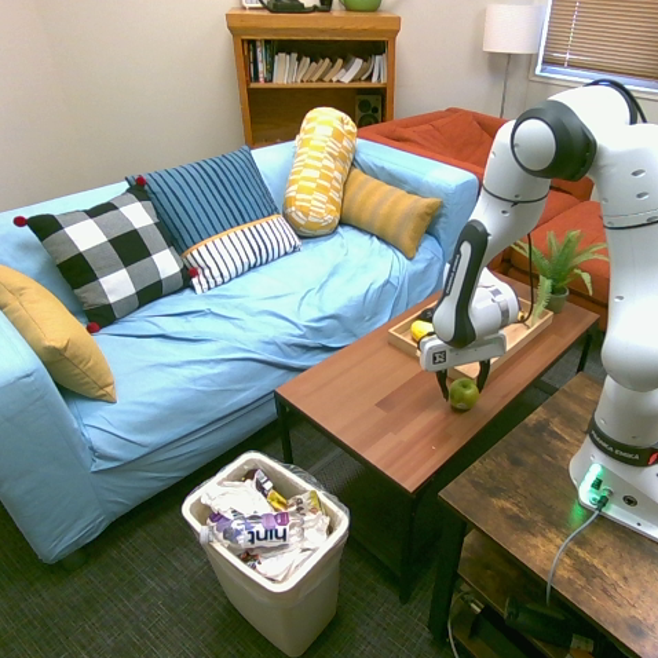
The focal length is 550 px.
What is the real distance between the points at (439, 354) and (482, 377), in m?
0.14
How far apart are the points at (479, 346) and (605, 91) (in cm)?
59.3
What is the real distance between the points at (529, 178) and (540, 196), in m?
0.04
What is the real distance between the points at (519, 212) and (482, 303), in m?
0.20
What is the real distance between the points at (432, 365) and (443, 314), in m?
0.21
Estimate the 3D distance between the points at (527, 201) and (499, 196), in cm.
4.8
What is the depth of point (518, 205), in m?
0.90
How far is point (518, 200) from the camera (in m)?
0.90
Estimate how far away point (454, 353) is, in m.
1.21
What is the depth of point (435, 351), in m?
1.20
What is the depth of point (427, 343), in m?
1.19
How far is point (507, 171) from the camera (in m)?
0.88
